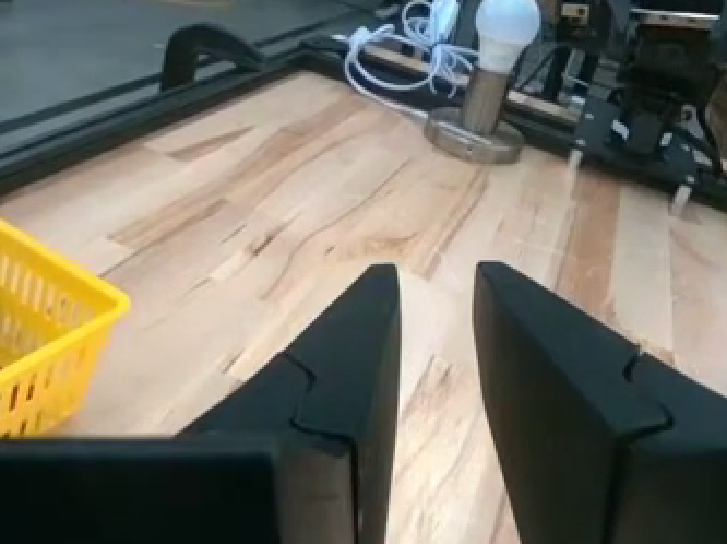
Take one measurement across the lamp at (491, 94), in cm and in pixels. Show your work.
Real span: about 15.7 cm
Edge pixels: (463, 157), (534, 2)
Span in the image = sqrt((534 - 463)^2 + (157 - 2)^2) = 170 px
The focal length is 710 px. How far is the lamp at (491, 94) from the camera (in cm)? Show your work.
Distance = focal length * real span / span in the image = 710 * 15.7 / 170 = 65.6 cm
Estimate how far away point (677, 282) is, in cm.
53.2
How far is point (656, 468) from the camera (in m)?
0.052
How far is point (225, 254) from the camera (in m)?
0.427
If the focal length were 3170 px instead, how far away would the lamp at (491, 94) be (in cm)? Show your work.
Distance = focal length * real span / span in the image = 3170 * 15.7 / 170 = 292.8 cm
